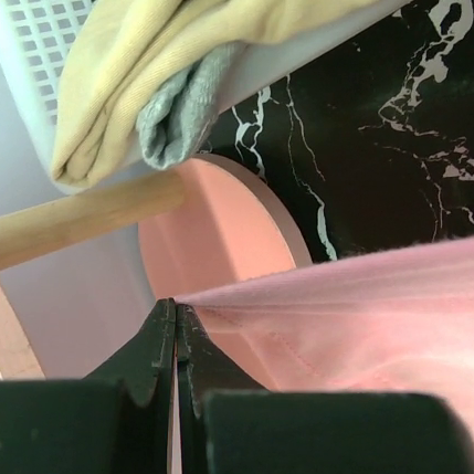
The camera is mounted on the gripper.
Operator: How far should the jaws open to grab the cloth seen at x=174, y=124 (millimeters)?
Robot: About 19 mm, judging by the image.
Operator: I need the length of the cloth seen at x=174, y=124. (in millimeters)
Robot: My estimate is 42 mm.
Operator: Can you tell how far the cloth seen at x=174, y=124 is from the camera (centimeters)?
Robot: That's 14.2 cm.
